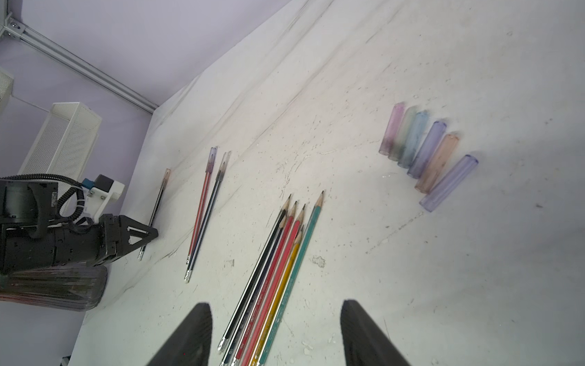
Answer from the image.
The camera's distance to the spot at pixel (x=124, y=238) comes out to 15.2 in.
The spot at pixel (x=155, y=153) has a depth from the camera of 25.0 in.
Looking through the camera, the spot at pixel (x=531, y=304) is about 5.8 in away.
